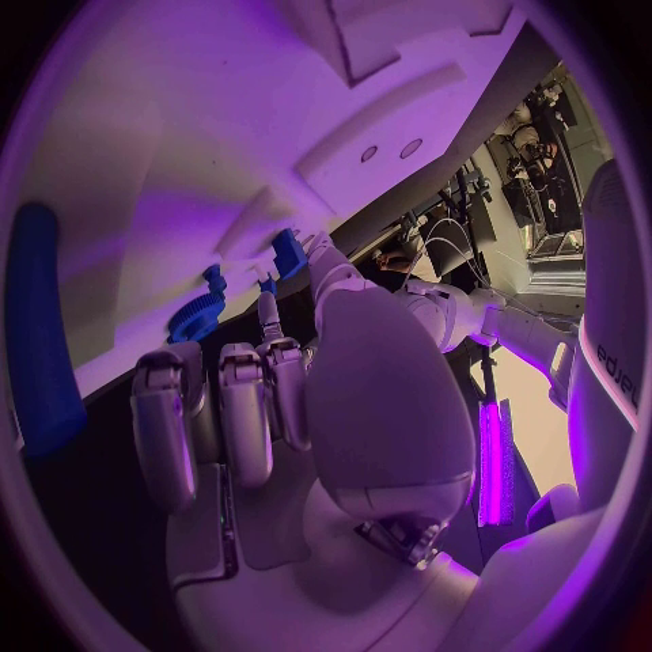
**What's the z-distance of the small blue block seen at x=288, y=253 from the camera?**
Along the camera's viewing axis, the small blue block seen at x=288, y=253 is 133 millimeters out.

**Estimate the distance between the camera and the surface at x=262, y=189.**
The surface at x=262, y=189 appears at a camera distance of 88 millimeters.

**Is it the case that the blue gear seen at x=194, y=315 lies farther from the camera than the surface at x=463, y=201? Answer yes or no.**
No

